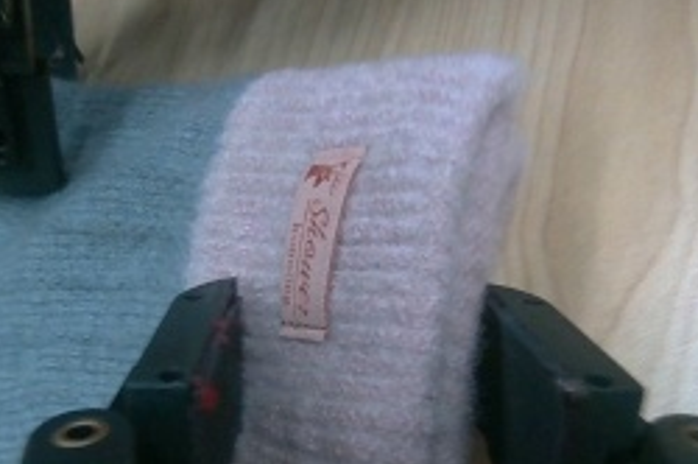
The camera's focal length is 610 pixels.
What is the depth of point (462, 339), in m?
0.091
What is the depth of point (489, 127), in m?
0.097
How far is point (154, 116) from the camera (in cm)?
16.1
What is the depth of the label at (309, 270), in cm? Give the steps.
Physical size ≈ 3.2 cm
Opposite edges: (296, 336), (335, 150)
Size in pixels = √((335 − 296)² + (336 − 150)²) = 190 px
Depth = focal length × physical size ÷ size in pixels = 610 × 3.2 ÷ 190 = 10.3 cm
